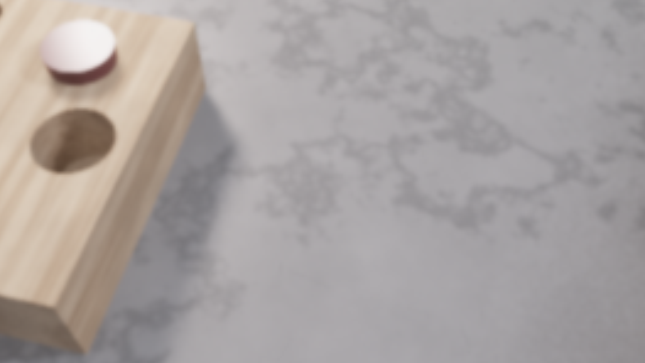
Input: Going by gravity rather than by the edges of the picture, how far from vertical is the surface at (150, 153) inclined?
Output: 0°.
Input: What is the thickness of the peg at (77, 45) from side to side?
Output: 3.8 cm.
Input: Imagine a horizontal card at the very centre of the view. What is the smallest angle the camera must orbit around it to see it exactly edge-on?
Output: 54°.
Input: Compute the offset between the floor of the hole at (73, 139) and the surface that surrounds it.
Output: 3.9 cm.
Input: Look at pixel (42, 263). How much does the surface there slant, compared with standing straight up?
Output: 90°.
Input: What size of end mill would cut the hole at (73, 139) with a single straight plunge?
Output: 4.2 cm.
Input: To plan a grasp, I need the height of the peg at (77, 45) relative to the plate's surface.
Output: 1.0 cm.
